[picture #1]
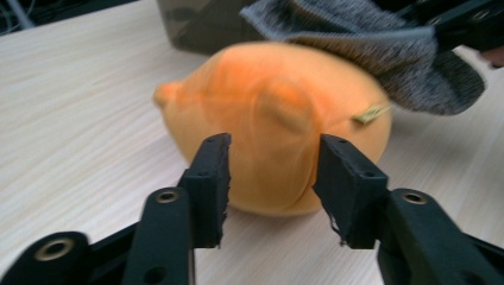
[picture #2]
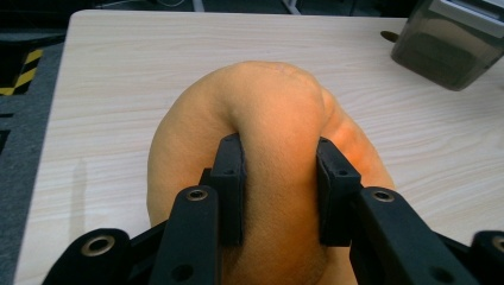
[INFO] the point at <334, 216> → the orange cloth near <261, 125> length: 3.8cm
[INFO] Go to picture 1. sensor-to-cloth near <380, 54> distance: 15.1cm
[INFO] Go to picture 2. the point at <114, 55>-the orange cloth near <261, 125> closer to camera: the orange cloth near <261, 125>
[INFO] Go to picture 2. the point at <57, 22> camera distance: 136.6cm
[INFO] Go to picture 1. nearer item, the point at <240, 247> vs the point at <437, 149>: the point at <240, 247>
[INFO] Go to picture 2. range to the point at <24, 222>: 75.4cm
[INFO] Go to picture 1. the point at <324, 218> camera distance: 18.5cm
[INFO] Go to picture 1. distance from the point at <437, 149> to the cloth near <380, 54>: 14.0cm
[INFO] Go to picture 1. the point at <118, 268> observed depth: 6.1cm
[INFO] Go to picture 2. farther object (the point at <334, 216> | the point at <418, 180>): the point at <418, 180>
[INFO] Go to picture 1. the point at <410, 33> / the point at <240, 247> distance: 16.4cm
